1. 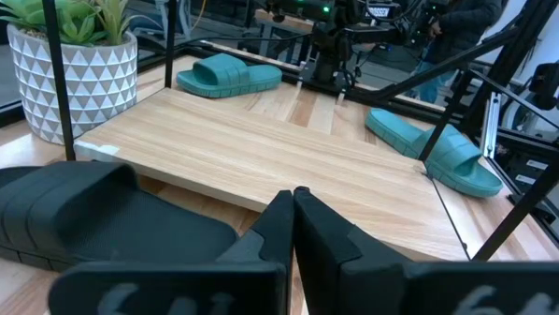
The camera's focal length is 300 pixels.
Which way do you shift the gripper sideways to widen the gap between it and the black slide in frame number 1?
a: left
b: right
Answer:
b
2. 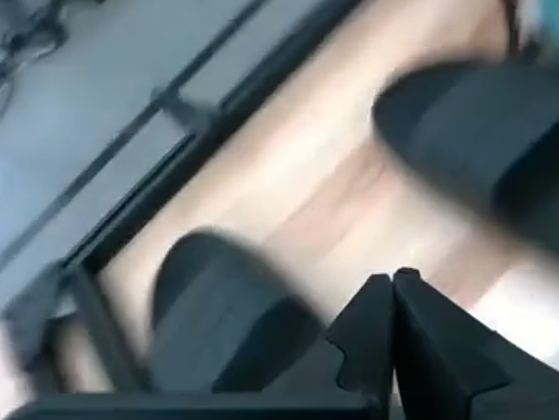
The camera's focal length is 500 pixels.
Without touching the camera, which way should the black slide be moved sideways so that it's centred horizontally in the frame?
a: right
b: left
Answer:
b
